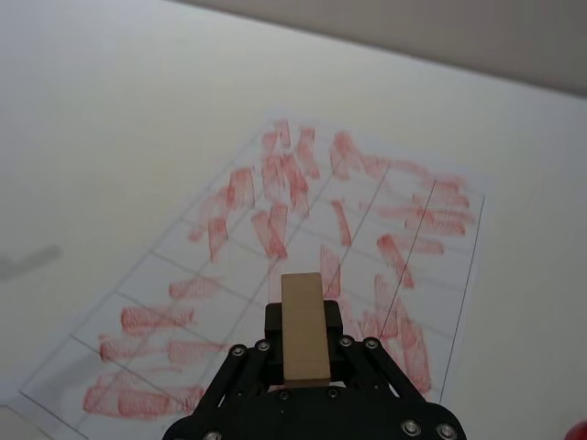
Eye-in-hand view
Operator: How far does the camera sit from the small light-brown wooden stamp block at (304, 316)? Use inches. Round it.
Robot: 6
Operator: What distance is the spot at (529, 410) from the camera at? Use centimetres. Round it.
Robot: 20
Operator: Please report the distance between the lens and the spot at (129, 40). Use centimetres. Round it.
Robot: 42
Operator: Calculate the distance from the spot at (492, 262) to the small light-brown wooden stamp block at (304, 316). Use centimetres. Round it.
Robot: 17
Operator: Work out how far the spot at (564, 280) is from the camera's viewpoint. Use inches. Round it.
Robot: 10
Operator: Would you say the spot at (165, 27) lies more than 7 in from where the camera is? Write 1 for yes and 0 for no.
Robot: 1
